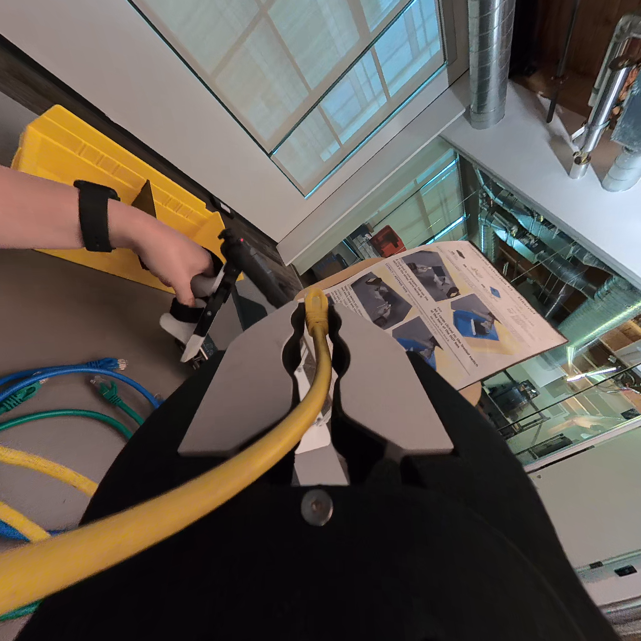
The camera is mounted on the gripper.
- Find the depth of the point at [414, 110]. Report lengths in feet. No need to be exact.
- about 10 feet
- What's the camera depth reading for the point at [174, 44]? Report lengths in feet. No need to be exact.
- about 7 feet
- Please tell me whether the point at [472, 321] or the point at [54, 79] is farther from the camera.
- the point at [54, 79]
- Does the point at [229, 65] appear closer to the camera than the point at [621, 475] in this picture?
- yes
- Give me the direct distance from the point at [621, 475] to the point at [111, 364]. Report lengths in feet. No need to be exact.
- about 15 feet
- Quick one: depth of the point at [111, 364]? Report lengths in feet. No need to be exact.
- about 1 foot
